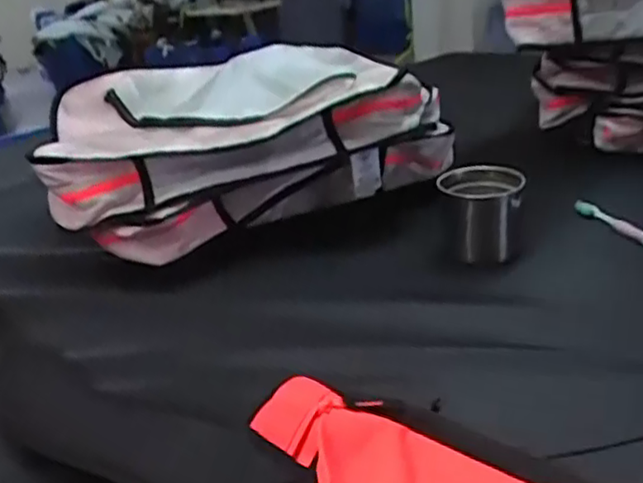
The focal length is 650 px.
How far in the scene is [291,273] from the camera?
0.81 meters

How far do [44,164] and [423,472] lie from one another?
0.56 m

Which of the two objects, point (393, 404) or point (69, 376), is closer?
point (393, 404)

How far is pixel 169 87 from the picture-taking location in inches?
41.18

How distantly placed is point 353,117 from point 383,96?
4.9 cm

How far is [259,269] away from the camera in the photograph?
0.81 m

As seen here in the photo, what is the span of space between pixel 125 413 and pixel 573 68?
1.01 meters

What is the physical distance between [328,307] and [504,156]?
0.56 m

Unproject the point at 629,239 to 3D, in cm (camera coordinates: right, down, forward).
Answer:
(39.1, -0.3, 82.6)

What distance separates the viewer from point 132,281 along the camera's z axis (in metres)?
0.85

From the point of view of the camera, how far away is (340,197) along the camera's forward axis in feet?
3.14

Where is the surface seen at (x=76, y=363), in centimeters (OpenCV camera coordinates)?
(-25.5, 12.7, 67.7)

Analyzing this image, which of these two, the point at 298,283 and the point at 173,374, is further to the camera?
the point at 298,283

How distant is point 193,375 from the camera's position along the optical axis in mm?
612

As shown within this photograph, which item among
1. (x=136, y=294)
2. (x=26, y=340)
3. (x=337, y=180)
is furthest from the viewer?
(x=337, y=180)

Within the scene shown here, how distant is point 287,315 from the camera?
2.326ft

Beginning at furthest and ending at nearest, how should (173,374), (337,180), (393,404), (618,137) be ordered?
(618,137)
(337,180)
(173,374)
(393,404)

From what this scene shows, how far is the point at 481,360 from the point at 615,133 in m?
0.69

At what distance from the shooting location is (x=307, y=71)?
3.553 feet

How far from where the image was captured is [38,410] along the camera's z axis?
597 millimetres

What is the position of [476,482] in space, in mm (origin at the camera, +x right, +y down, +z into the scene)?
(107, 166, 447)

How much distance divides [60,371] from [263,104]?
21.15 inches

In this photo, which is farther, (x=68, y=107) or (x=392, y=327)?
(x=68, y=107)
